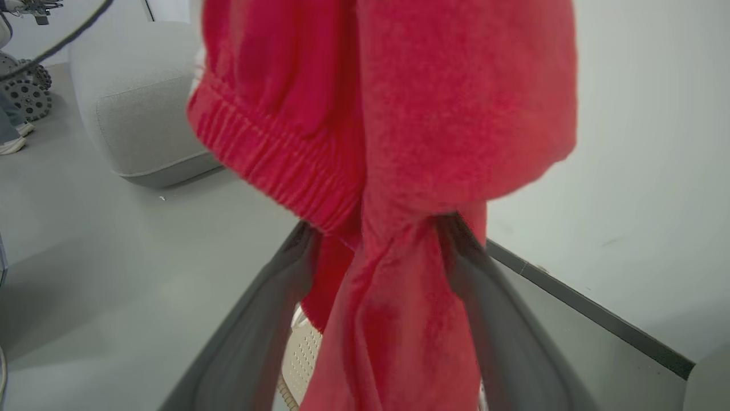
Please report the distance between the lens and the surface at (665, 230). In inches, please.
About 15.6 in
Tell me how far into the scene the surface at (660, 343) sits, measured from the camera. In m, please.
About 0.458 m
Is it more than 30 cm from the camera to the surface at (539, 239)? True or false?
True
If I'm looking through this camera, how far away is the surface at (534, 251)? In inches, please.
About 23.3 in
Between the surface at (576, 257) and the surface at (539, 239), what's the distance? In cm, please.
About 6.9 cm
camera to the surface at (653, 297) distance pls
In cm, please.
About 44.0 cm
